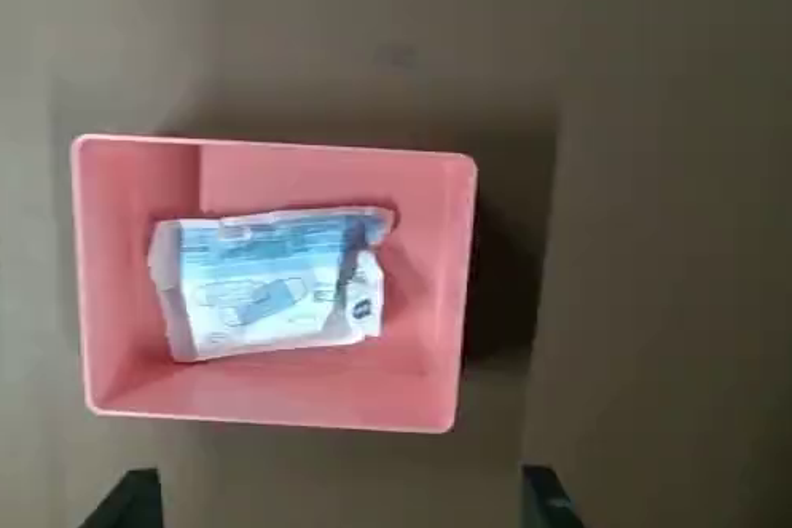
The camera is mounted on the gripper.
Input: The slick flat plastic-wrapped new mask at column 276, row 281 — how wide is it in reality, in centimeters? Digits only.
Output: 11.8
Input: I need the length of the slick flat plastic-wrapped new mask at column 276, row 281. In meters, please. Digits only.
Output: 0.186
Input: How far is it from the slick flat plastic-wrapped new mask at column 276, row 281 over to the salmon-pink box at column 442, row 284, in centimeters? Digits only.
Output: 14.0
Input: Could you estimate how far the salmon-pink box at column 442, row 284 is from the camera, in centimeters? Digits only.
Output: 52.8
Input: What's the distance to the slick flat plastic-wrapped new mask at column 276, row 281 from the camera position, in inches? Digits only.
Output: 20.0
